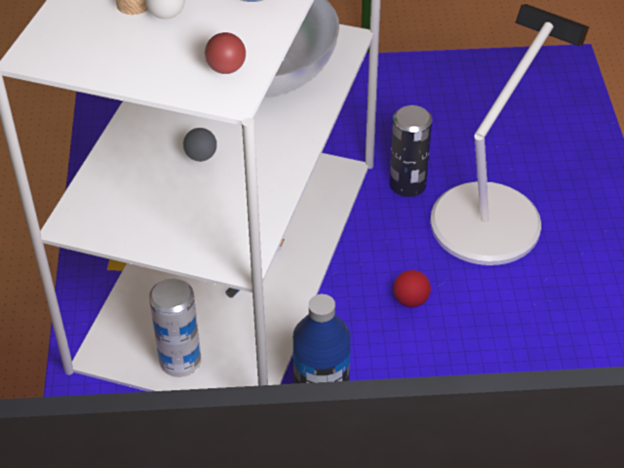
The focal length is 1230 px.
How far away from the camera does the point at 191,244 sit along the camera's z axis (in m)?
1.359

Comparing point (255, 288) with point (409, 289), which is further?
point (409, 289)

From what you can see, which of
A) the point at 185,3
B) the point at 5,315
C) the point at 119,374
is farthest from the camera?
the point at 5,315

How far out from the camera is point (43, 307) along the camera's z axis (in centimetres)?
248.7

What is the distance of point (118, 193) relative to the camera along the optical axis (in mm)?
1413

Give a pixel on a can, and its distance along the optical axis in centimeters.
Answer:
(175,327), 145.5 centimeters

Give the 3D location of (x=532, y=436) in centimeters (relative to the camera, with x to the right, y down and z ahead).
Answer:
(20.3, 18.6, 113.2)

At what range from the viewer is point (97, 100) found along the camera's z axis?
74.84 inches

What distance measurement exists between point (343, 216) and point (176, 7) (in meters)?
0.565

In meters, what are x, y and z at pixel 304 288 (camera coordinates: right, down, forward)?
(-0.010, 0.072, 1.630)

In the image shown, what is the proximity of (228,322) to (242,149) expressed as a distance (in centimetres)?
25.1

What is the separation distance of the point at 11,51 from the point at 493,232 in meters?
0.742

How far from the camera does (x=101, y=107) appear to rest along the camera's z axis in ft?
6.200

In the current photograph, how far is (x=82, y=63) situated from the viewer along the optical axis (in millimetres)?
1196

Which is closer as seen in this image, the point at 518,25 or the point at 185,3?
the point at 185,3

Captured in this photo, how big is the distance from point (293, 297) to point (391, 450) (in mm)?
506

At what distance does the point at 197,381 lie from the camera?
60.11 inches

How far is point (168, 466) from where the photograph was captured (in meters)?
1.132
